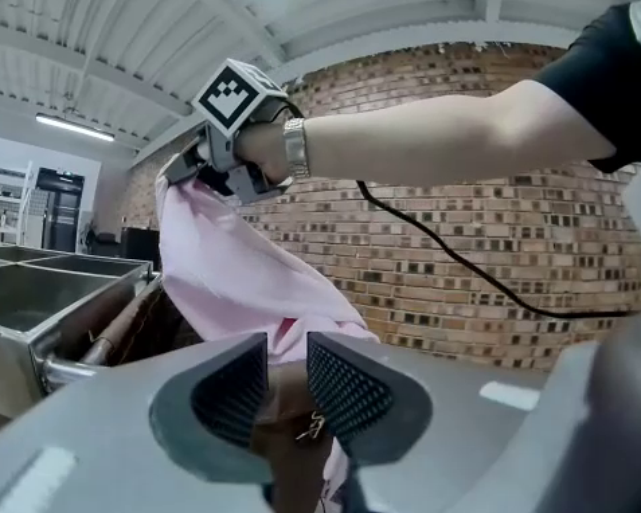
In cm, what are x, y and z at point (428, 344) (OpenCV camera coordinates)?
(62.7, 50.9, 110.3)

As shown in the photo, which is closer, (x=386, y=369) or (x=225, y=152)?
(x=386, y=369)

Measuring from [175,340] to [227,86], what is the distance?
1.830 ft

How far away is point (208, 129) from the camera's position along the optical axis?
0.536 feet

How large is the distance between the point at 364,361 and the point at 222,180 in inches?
9.08

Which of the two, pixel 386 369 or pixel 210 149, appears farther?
pixel 210 149

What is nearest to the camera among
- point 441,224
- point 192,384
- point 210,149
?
point 192,384

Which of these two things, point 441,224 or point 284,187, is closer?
point 284,187

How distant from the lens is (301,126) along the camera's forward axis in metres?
0.172

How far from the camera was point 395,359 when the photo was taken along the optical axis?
81mm

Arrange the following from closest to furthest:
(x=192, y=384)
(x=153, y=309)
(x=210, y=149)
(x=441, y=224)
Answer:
(x=192, y=384)
(x=210, y=149)
(x=153, y=309)
(x=441, y=224)

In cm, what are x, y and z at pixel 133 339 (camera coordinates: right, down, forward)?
(-23.7, 11.7, 19.0)

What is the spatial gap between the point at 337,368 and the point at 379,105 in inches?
60.35

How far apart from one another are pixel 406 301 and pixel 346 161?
44.72 inches

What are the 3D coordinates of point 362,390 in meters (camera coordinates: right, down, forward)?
(0.018, 0.054, 0.077)

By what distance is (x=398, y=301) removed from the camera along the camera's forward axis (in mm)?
1171

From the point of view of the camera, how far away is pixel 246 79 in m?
0.142

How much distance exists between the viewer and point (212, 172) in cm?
20.2

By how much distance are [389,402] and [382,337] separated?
1260mm

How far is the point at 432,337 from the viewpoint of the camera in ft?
3.607

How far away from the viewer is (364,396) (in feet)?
0.246

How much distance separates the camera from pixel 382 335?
1192 mm

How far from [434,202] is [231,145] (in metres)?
1.188
